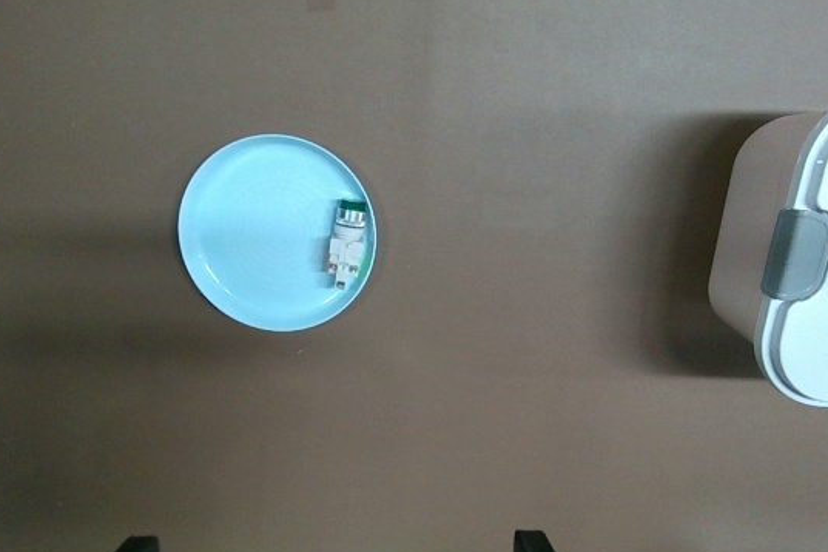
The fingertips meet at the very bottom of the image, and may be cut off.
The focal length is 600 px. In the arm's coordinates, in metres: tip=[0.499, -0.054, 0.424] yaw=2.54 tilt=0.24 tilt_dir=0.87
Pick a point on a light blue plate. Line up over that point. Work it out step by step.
Light blue plate: at (258, 205)
Going straight down, the gripper lands at: (376, 242)
Offset right in the image: about -0.111 m
Offset up in the image: about 0.035 m
Image right, in the arm's axes = (cos(yaw), sin(yaw)) = (cos(2.54), sin(2.54)) = (-0.824, 0.566)
Image up, in the arm's axes = (-sin(yaw), cos(yaw)) = (-0.566, -0.824)
Move = offset right * image right + offset up * image up = -0.111 * (-0.824, 0.566) + 0.035 * (-0.566, -0.824) = (0.072, -0.092) m
Target = tip + move = (0.499, -0.054) + (0.072, -0.092) = (0.571, -0.146) m
Distance to move = sqrt(0.072^2 + (-0.092)^2) = 0.117 m
Lined up to begin with (within 0.02 m)? 0.117 >= 0.02, so no
